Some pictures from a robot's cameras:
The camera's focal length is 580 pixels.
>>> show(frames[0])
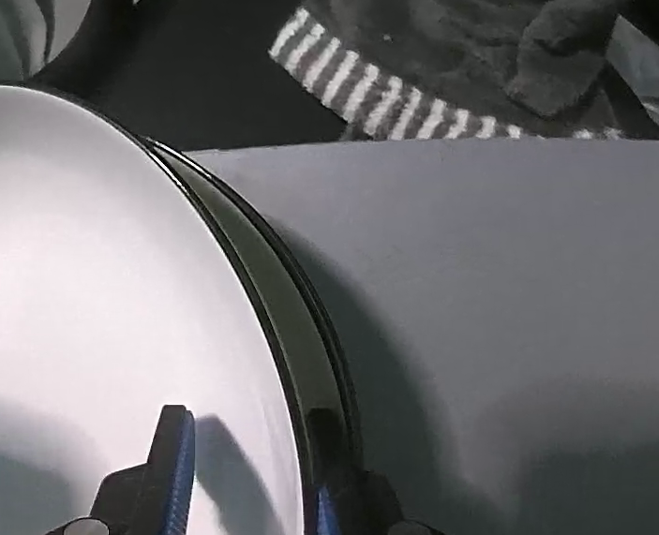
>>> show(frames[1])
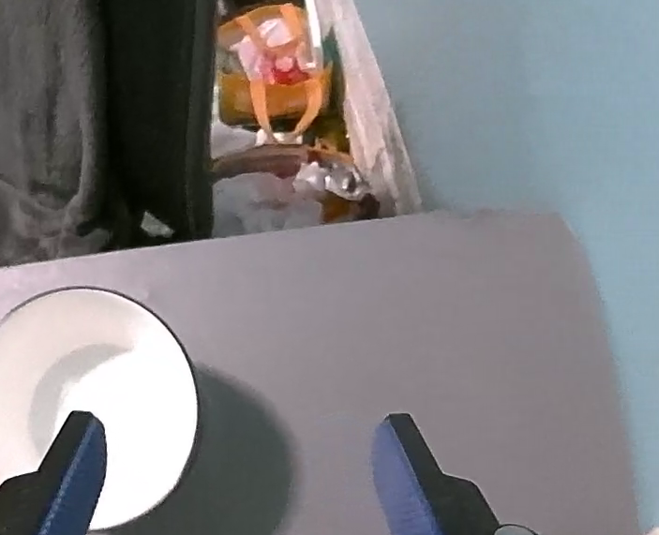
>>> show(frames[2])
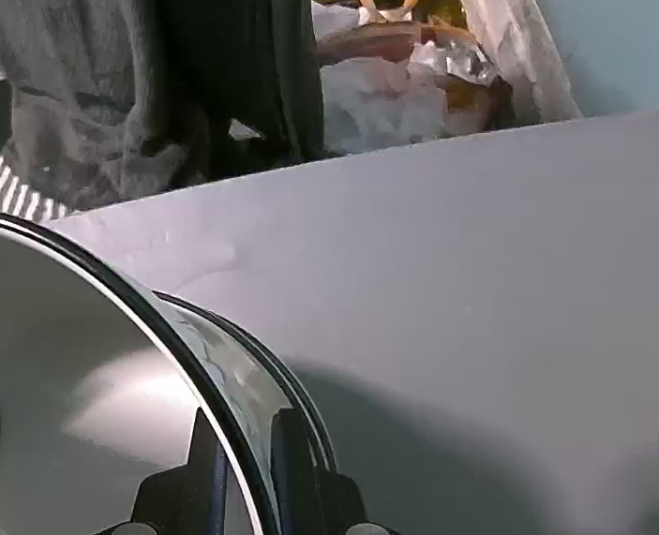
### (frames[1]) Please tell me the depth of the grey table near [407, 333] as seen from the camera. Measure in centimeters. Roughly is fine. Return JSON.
{"value_cm": 33}

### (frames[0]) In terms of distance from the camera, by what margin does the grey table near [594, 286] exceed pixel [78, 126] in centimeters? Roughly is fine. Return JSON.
{"value_cm": 3}

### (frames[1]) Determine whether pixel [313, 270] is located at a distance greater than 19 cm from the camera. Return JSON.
{"value": true}

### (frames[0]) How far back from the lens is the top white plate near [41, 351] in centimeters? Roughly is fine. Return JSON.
{"value_cm": 14}

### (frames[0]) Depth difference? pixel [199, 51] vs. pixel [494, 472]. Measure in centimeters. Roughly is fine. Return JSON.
{"value_cm": 24}

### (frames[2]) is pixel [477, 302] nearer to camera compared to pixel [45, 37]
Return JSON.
{"value": true}

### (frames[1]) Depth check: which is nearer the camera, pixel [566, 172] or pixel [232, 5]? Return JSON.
{"value": "pixel [566, 172]"}

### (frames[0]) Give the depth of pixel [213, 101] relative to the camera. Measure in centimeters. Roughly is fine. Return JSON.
{"value_cm": 39}

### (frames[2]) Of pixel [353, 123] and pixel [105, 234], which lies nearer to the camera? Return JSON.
{"value": "pixel [105, 234]"}

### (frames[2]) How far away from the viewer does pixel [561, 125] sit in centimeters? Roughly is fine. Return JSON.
{"value_cm": 21}

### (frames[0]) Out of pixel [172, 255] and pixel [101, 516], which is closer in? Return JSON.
{"value": "pixel [101, 516]"}

